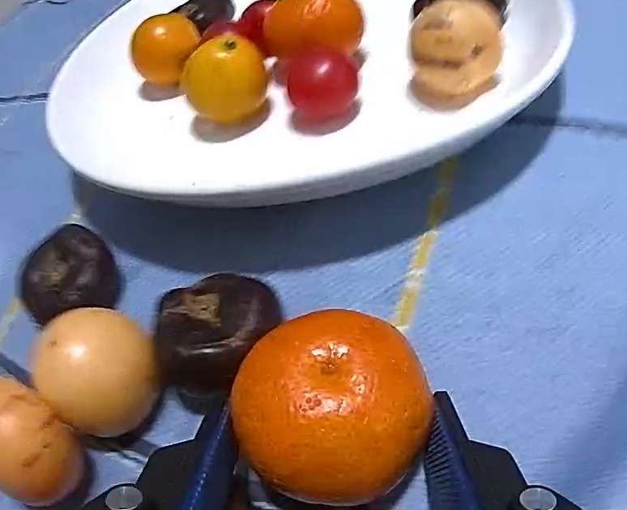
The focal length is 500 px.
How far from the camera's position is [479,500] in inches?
2.96

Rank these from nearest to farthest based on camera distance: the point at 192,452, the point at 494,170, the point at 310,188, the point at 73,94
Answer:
the point at 192,452 → the point at 310,188 → the point at 494,170 → the point at 73,94

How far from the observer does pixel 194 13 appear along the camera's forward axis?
0.252 metres

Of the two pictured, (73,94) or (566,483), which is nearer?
(566,483)

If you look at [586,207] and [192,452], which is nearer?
[192,452]

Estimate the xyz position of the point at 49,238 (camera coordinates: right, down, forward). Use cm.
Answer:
(-10.3, -0.7, 17.7)

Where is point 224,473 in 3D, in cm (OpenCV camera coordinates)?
(-1.9, 4.6, 9.8)

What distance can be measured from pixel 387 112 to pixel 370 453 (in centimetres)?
14.1

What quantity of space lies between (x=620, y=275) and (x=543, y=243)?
1.12 inches

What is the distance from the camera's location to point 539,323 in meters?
0.137

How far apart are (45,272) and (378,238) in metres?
0.122

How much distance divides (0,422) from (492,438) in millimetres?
133

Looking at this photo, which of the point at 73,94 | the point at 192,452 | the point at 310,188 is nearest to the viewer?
the point at 192,452

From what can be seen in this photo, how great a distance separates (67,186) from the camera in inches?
9.06

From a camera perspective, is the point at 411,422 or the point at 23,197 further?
the point at 23,197

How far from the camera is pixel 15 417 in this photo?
0.112 metres

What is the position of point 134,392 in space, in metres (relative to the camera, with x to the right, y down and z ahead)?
(-0.051, 0.038, 0.131)

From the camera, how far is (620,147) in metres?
0.172

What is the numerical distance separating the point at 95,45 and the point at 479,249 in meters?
0.237

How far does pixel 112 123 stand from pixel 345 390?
188 millimetres

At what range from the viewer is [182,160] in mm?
202

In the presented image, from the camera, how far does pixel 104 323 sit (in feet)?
0.436

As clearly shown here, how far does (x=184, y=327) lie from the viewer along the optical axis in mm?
137
